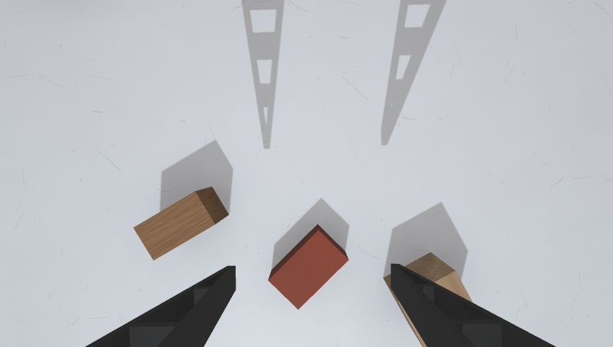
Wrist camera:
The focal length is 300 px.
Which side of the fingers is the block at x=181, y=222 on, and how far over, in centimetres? Something like 7.8 centimetres to the left.
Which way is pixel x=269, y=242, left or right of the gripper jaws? Left, that's it.
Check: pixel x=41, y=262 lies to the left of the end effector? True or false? true
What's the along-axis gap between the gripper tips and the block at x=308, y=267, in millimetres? Looks like 49 millimetres.
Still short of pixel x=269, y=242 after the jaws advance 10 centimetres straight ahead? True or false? false
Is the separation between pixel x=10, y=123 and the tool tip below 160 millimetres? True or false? false
